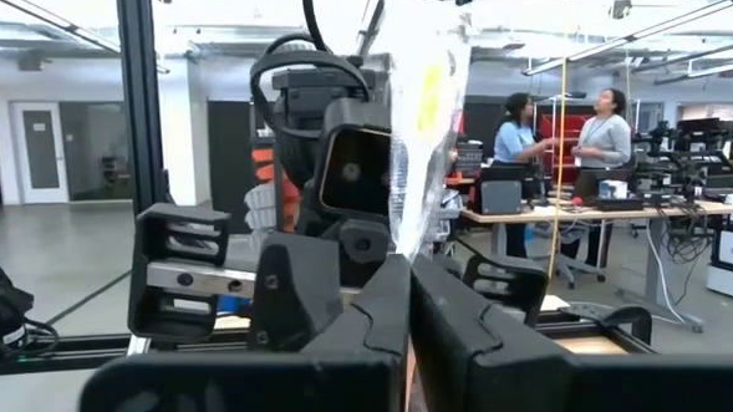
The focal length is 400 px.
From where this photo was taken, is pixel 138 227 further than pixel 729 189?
No

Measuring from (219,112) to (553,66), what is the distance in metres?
3.922

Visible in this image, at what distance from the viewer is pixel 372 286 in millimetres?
83

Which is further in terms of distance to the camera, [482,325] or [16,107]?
[16,107]

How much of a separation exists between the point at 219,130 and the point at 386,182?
441.7 cm

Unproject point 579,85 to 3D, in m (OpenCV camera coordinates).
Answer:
(2.611, -1.482, 4.886)

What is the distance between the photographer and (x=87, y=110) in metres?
4.831

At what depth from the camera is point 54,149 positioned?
482.6cm

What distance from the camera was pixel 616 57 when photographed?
4776 mm

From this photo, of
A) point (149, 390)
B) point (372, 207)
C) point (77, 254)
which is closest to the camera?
point (149, 390)

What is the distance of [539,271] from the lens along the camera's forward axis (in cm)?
19.0

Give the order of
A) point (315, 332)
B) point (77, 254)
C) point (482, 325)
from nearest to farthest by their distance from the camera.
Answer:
1. point (482, 325)
2. point (315, 332)
3. point (77, 254)

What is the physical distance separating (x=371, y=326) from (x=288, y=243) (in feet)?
0.319

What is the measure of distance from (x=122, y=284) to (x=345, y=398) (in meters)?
3.900

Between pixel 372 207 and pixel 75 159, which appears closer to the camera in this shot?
pixel 372 207

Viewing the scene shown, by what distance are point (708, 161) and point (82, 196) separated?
653.3 centimetres

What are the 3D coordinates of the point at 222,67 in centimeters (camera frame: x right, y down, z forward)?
(-175.2, -167.8, 483.0)

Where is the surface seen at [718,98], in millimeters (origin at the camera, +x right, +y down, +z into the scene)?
(4120, -1253, 4649)

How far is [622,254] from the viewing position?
12.645 ft

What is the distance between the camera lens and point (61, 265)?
12.031ft

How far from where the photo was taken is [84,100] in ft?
15.765

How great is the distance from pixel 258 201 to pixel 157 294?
8.515ft

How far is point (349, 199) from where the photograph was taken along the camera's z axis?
0.626ft
